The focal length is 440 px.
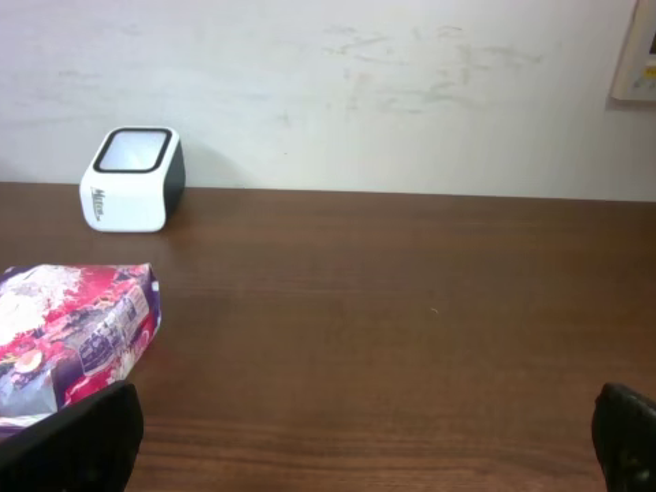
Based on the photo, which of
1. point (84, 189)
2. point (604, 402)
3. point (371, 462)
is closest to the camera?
point (604, 402)

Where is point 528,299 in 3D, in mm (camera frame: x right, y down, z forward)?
(190, 51, 407)

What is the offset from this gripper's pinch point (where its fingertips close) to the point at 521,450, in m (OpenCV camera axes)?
(0.115, 0.094, 0.175)

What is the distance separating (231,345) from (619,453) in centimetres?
30.9

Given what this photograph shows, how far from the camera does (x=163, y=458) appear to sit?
10.66 inches

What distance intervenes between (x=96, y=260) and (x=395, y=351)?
0.32m

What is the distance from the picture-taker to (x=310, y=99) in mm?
576

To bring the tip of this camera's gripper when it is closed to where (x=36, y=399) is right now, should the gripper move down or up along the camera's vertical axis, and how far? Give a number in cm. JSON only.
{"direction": "down", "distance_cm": 5.0}

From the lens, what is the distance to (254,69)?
562 millimetres

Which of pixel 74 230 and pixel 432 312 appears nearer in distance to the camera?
pixel 432 312

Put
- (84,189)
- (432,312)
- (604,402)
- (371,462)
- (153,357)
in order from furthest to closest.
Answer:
1. (84,189)
2. (432,312)
3. (153,357)
4. (371,462)
5. (604,402)

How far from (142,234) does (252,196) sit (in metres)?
0.15

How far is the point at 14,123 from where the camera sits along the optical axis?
0.61m

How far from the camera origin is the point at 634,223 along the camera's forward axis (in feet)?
1.82

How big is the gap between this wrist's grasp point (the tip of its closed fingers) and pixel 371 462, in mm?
196

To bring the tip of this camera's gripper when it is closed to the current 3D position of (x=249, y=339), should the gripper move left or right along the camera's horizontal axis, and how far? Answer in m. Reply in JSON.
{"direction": "left", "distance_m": 0.069}

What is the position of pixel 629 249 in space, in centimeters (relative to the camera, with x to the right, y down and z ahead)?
(35.4, 0.4, 49.3)

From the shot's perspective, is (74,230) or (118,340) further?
(74,230)

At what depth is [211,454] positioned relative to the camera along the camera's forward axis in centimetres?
27.2

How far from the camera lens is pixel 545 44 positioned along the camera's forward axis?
20.79 inches

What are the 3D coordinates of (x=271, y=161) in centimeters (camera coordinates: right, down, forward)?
(-7.7, -11.6, 62.2)

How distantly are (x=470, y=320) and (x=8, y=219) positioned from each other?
538mm

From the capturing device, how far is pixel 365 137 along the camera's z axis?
597 millimetres

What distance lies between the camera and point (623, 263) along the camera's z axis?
0.47 metres

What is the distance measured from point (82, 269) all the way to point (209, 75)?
0.33 metres

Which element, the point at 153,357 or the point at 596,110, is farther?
the point at 596,110

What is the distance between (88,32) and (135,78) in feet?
0.23
